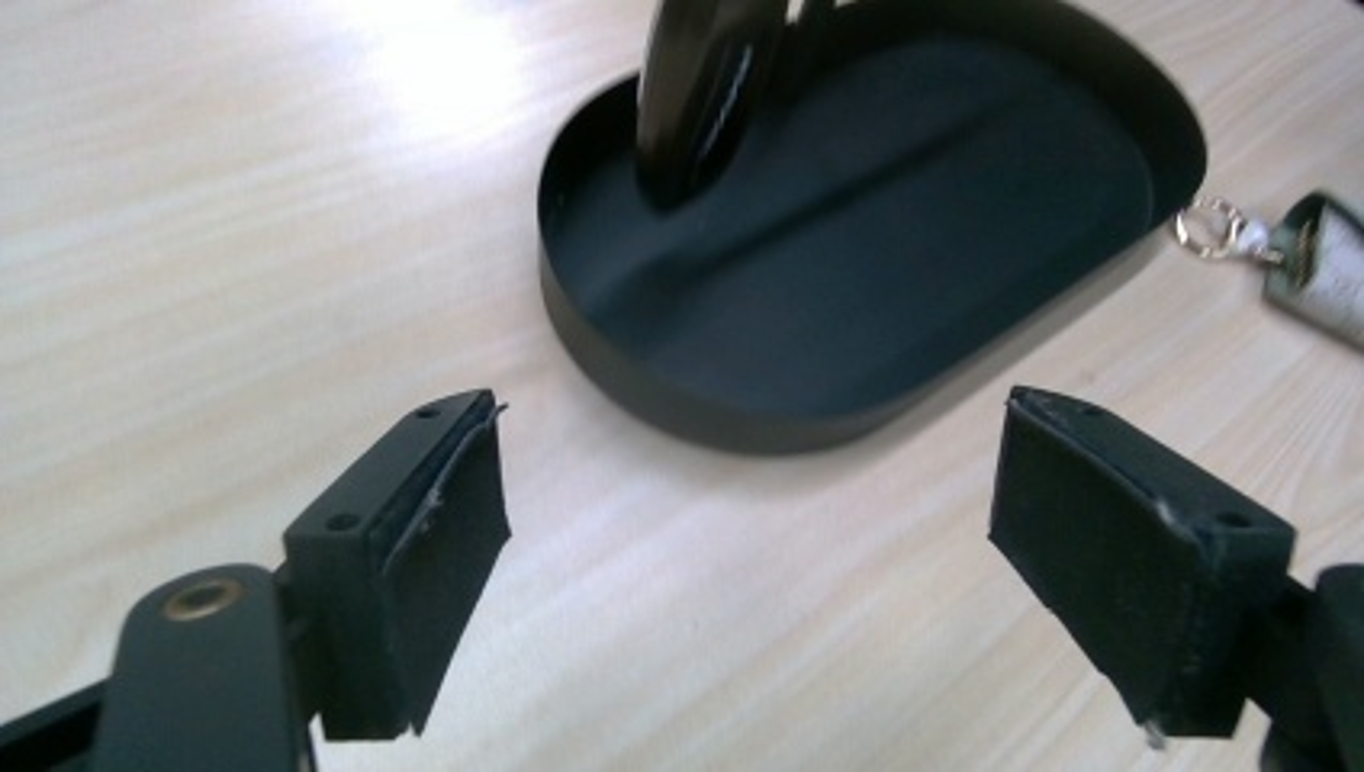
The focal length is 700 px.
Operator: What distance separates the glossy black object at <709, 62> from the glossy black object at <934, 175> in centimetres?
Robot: 15.5
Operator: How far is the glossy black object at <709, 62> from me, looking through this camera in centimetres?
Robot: 17.5
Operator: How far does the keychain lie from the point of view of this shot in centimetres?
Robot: 28.0
